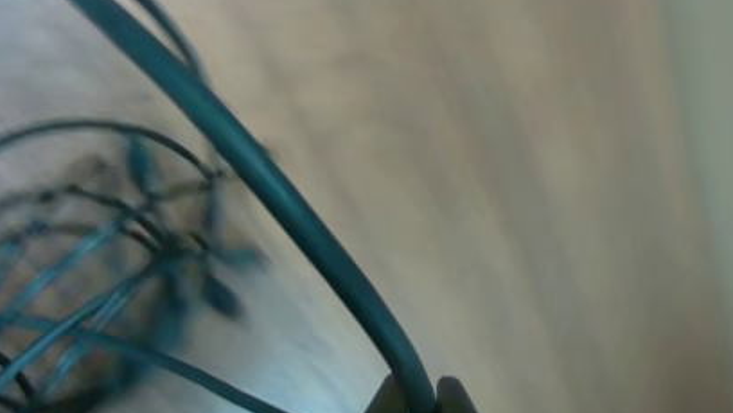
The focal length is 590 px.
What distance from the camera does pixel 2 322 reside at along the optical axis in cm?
25.2

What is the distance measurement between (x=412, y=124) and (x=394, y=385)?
0.28 meters

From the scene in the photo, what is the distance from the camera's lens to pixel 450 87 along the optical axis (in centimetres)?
36.3

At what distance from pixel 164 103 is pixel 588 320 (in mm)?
383

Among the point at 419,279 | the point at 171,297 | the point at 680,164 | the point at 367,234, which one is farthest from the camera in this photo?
the point at 680,164

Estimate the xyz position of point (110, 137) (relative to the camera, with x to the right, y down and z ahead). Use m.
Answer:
(-0.109, -0.030, 0.263)

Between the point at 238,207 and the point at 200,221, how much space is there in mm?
20

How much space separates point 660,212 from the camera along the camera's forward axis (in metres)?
0.53

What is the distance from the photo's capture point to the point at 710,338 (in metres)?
0.64

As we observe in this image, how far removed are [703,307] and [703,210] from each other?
11.9 centimetres

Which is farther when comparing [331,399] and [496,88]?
[496,88]

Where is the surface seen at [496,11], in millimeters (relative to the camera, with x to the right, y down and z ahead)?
(86, -128, 375)

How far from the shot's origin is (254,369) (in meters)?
0.32

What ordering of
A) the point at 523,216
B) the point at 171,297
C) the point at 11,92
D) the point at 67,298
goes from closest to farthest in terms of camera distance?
the point at 11,92
the point at 67,298
the point at 171,297
the point at 523,216

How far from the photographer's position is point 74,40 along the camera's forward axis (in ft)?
0.82

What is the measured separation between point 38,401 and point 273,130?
159 mm

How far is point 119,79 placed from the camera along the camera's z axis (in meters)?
0.26

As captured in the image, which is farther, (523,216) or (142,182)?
(523,216)

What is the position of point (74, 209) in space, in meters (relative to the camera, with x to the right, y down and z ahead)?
(-0.122, 0.001, 0.260)

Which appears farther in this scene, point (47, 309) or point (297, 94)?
point (297, 94)

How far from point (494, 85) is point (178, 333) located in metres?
0.24

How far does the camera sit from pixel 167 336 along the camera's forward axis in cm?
29.0

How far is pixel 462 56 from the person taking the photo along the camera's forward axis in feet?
1.20
